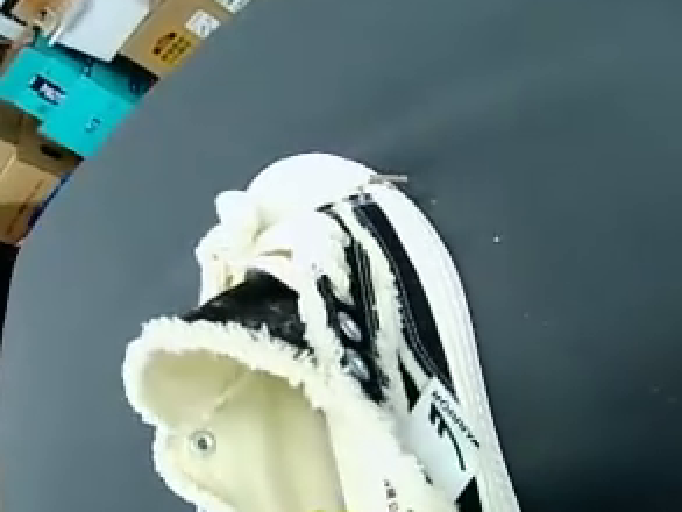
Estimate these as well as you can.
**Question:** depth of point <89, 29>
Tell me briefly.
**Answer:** Roughly 1281 millimetres from the viewpoint.

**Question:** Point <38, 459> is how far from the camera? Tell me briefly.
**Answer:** 422 millimetres.

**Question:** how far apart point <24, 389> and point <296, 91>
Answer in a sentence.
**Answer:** It comes to 477 millimetres.

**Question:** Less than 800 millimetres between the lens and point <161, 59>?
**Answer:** no

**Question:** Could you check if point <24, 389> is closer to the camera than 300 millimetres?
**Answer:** no

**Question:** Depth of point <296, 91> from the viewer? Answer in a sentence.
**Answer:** Its depth is about 358 millimetres.

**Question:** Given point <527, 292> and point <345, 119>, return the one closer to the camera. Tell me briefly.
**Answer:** Should be point <527, 292>.

